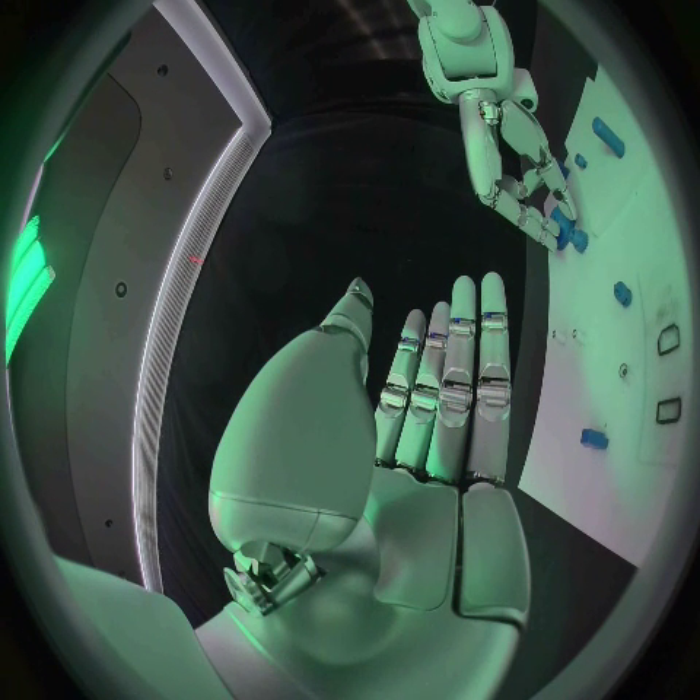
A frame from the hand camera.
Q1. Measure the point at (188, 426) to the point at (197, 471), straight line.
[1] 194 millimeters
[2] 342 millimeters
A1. [1] 194 millimeters

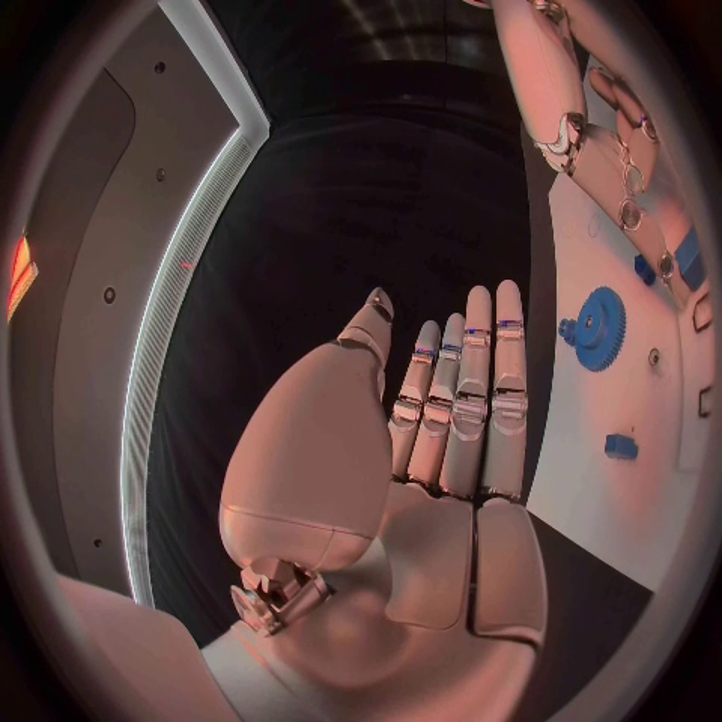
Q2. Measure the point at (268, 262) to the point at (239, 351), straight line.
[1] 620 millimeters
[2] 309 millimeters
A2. [2] 309 millimeters

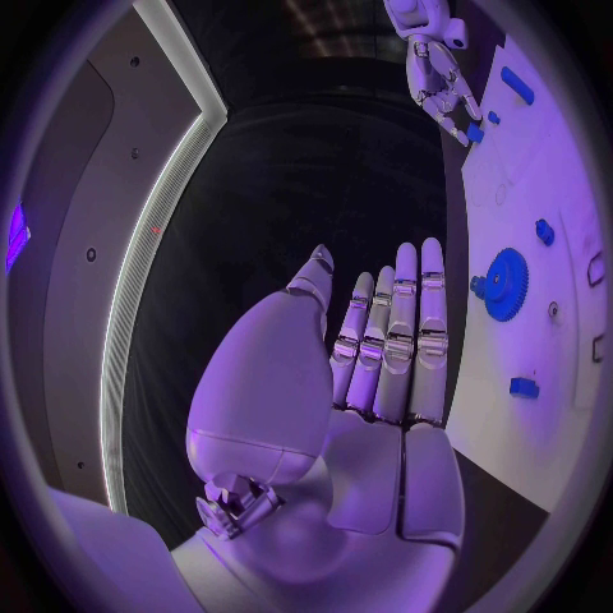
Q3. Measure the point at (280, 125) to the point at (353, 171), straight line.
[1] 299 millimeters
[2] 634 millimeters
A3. [2] 634 millimeters

